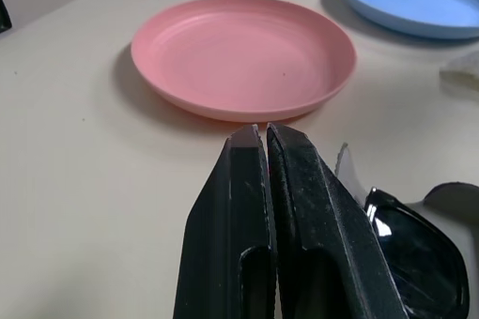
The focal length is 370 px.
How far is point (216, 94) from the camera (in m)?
0.292
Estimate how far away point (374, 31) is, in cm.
39.3
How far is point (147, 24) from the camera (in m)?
0.338
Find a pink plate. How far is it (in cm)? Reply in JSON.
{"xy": [245, 59], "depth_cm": 33.4}
